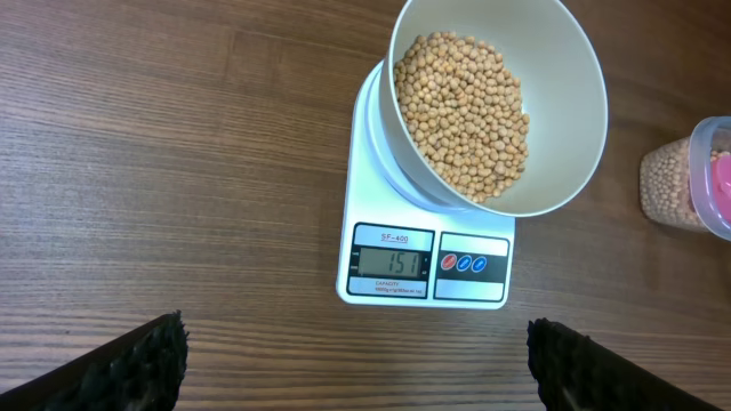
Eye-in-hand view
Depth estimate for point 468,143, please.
27.9 centimeters

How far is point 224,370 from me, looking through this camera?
26.0 centimeters

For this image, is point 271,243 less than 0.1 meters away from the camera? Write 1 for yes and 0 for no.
0

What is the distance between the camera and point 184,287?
25.8 centimeters

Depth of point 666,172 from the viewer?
36.6 centimeters

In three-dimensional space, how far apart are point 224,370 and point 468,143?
24.2 centimeters

